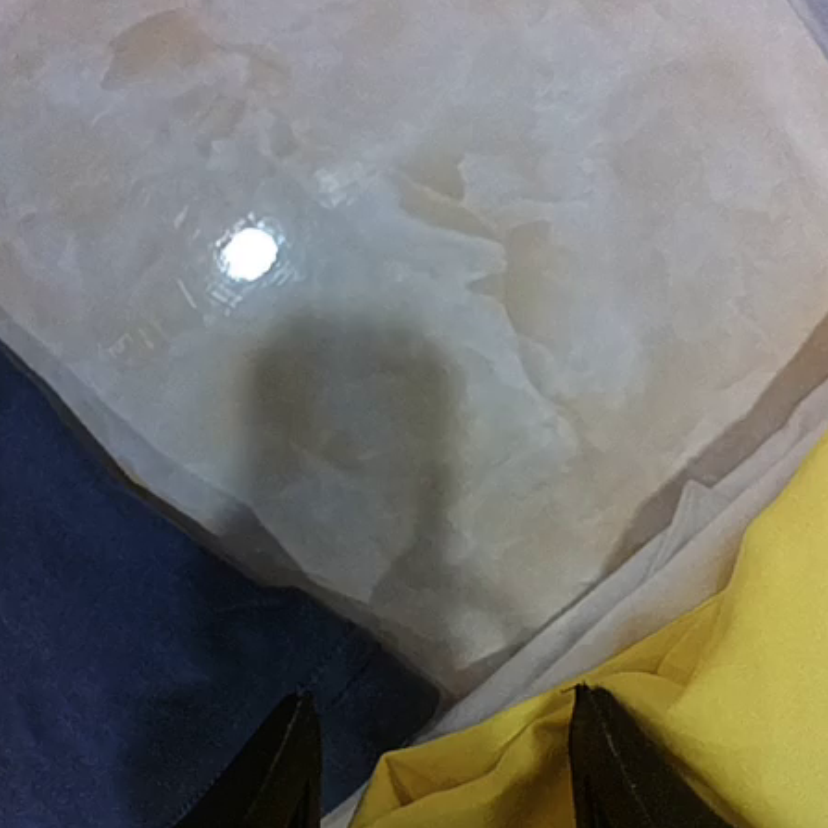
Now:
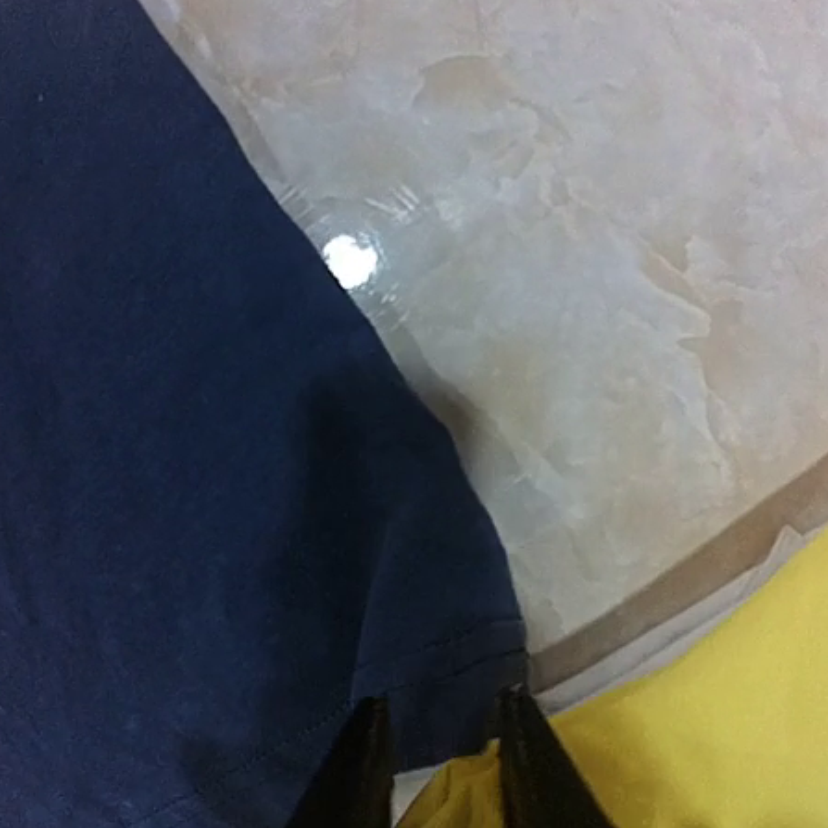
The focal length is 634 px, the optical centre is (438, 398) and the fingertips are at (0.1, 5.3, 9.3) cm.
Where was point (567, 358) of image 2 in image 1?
[327, 335]
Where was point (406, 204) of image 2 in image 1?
[109, 199]
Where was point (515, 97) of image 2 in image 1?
[218, 44]
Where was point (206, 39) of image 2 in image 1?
out of view
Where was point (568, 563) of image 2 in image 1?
[383, 572]
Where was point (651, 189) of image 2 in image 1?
[402, 111]
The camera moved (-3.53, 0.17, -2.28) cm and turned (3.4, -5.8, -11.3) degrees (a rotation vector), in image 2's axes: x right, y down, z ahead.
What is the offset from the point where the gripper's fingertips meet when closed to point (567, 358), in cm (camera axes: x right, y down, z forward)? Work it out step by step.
Same point in image 1: (327, 335)
Lens distortion: small
Without the rotation = (327, 335) rotated by (-3.4, 5.8, 11.3) degrees = (403, 359)
Parallax in x = 403 - 567 = -164 px
Pixels from centre = 403 - 438 = -35 px
Depth = (focal length · move right - pixels from centre · move ahead) / parallax = (634 · (-3.53) - (-35) · (-2.28)) / (-164) = (-2238.02 - 79.8) / (-164) = -2317.82 / (-164) = 14.1 cm
Right of the camera = (x - centre x) · depth / focal length = (567 - 438) · 14.1 / 634 = 2.9 cm
Down from the camera = (y - centre y) · depth / focal length = (358 - 398) · 14.1 / 634 = -0.9 cm
Offset = (right, down, depth) - fingertips = (2.9, -0.9, 14.1) - (0.1, 5.3, 9.3) = (2.8, -6.2, 4.8) cm
Is that point where the fingertips would close? no
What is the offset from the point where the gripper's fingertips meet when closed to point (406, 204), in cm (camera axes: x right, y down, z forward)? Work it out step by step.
Same point in image 1: (109, 199)
Lens distortion: too large to triangulate
Estimated depth ≈ 13.1 cm
Right of the camera = (x - centre x) · depth / focal length = (406 - 438) · 13.1 / 634 = -0.7 cm
Down from the camera = (y - centre y) · depth / focal length = (204 - 398) · 13.1 / 634 = -4.0 cm
Offset = (right, down, depth) - fingertips = (-0.7, -4.0, 13.1) - (0.1, 5.3, 9.3) = (-0.8, -9.3, 3.8) cm
Is that point where the fingertips would close? no
